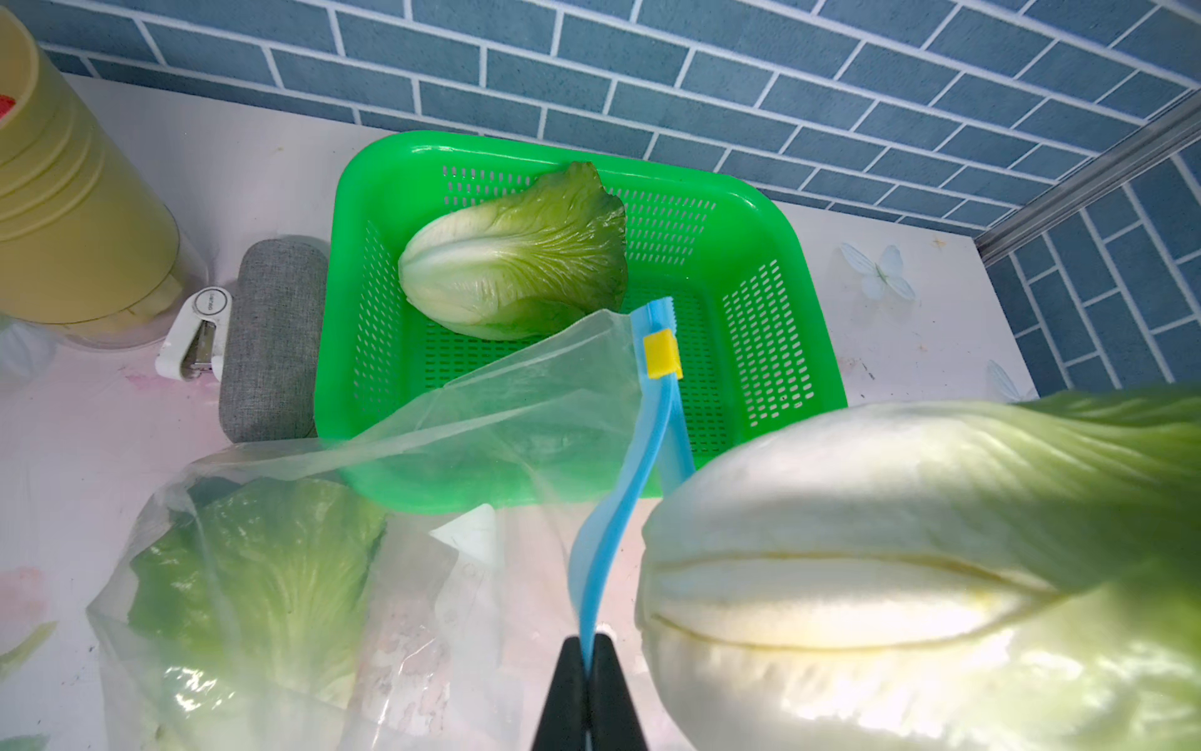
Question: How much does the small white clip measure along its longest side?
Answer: It's about 0.063 m long.

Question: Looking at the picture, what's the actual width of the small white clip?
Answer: Close to 0.039 m.

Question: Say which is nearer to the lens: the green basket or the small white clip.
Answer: The small white clip, by the look of it.

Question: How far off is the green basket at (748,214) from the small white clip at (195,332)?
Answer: Around 0.444 m, point to point.

